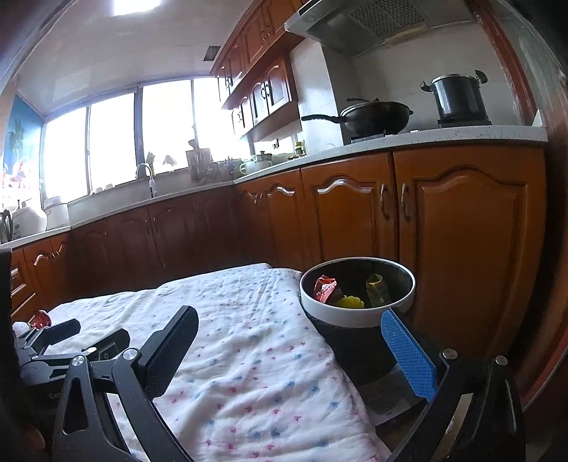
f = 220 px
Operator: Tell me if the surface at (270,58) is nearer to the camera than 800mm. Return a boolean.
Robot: false
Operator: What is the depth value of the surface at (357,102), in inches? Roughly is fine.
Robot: Looks like 34in.
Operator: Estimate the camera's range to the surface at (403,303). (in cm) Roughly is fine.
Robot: 27cm, roughly.
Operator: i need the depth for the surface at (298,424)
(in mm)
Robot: Approximately 149mm.
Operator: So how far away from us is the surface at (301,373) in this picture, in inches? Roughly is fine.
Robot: About 8in from the camera.
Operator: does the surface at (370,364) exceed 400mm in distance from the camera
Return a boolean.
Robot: false
